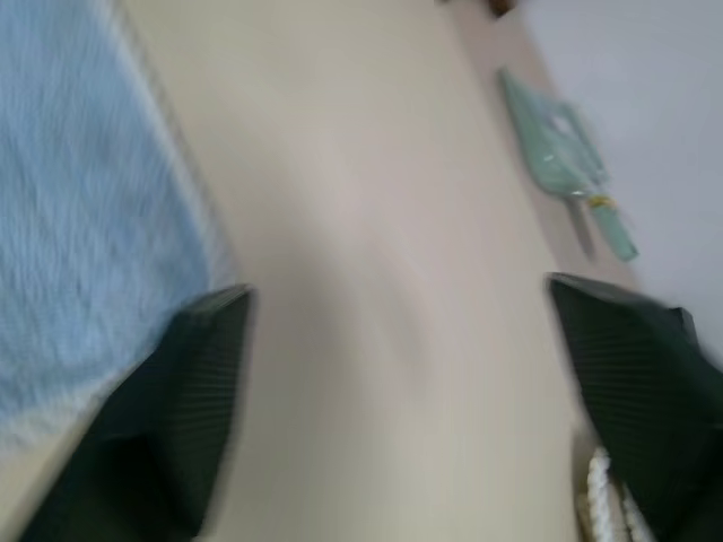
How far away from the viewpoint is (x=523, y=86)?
1.515 ft

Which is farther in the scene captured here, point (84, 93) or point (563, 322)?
point (84, 93)

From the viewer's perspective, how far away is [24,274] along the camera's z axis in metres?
0.116

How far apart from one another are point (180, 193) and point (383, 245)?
109 mm

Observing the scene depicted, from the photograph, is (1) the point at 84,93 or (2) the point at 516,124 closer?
(1) the point at 84,93

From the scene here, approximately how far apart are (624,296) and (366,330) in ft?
0.442

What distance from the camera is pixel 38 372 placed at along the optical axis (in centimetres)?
11.1

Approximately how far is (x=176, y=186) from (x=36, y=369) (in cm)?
7.5

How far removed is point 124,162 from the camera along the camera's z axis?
14.9cm

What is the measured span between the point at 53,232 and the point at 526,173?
15.36 inches

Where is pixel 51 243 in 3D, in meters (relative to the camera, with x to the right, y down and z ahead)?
(-0.086, -0.008, 0.124)

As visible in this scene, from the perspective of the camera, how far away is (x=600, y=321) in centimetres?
8.1

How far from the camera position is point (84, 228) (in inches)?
5.17

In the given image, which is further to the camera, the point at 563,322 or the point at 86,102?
the point at 86,102

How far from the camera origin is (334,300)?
7.77 inches

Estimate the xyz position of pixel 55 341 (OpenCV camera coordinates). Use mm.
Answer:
(-79, 19, 115)

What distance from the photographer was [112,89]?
156 millimetres

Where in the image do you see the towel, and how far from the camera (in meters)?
[79,226], 0.131 meters
